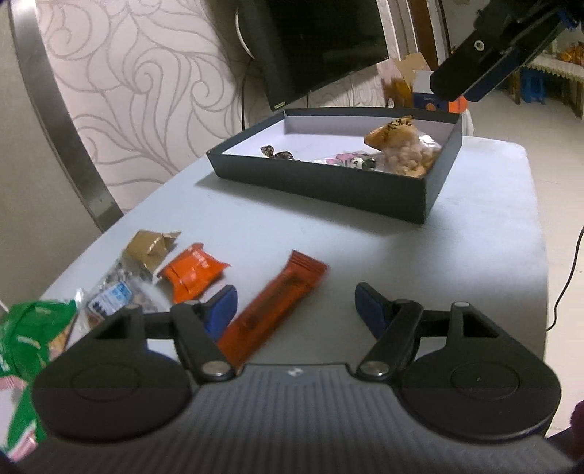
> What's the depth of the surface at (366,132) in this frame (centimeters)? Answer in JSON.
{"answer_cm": 37}
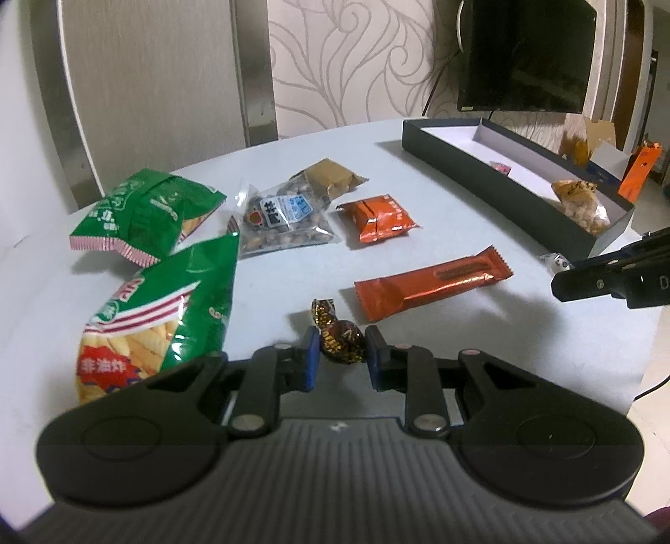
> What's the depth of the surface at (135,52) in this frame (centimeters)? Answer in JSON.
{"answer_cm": 32}
